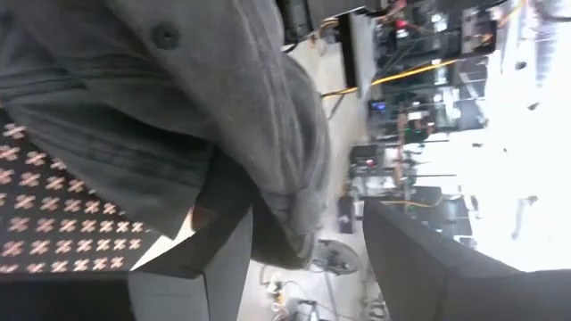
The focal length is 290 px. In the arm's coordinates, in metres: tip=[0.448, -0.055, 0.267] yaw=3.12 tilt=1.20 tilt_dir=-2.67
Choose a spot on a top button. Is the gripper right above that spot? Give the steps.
Top button: pixel (165, 36)
Spot straight below the gripper: (78, 203)
Offset right in the picture ≈ -0.029 m (as if seen from straight overhead; perspective puts the point's pixel right of the landing spot)
Offset up in the picture ≈ 0.065 m
Picture right, in the arm's axes = (cos(yaw), sin(yaw)) = (cos(3.12), sin(3.12)) = (-1.000, 0.022)
Picture up, in the arm's axes = (-sin(yaw), cos(yaw)) = (-0.022, -1.000)
Move = offset right * picture right + offset up * picture up = -0.029 * (-1.000, 0.022) + 0.065 * (-0.022, -1.000) = (0.028, -0.066) m
Target = tip + move = (0.448, -0.055) + (0.028, -0.066) = (0.476, -0.121) m
Length of the move = sqrt(0.028^2 + (-0.066)^2) = 0.072 m
Lined up (within 0.02 m)? 0.072 >= 0.02, so no
